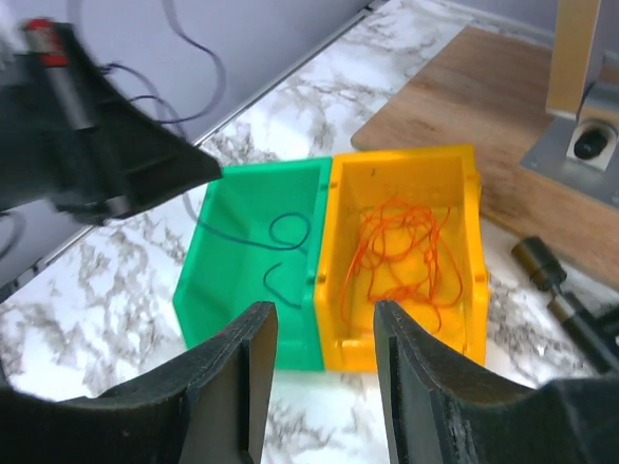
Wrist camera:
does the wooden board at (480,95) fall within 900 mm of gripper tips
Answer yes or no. Yes.
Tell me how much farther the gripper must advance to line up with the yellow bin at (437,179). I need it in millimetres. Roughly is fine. Roughly 207 mm.
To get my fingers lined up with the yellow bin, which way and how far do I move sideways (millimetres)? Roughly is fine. Right: 93 mm.
